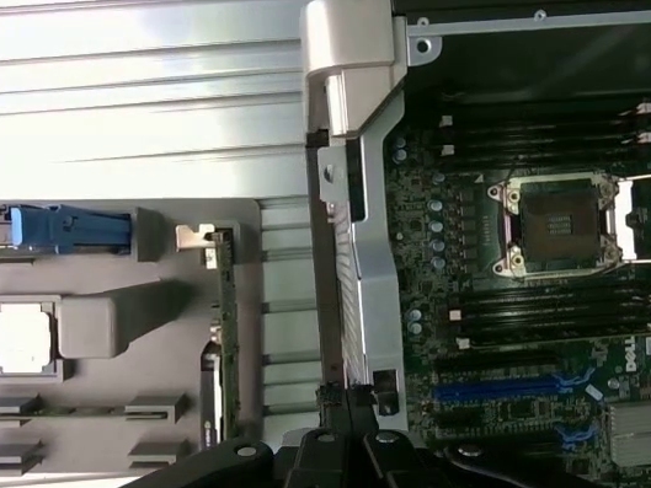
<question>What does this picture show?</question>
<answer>It shows a robot gripper over an open Dell computer chassis, beside a grey tray of computer components.</answer>
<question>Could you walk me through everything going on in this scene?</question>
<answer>On the right is an open computer chassis with a green Dell motherboard, showing a CPU socket, dark memory slots, blue slots and a silver heatsink. On the left, a grey tray holds computer parts, including a blue piece and a circuit card standing on edge, on a ridged silvery surface. A dark gripper reaches in from the bottom, near the metal frame of the chassis.</answer>
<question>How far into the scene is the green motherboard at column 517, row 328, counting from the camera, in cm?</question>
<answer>The z-distance from the camera to the green motherboard at column 517, row 328 is 35.4cm.</answer>
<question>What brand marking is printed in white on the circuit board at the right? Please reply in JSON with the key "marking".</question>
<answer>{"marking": "DELL"}</answer>
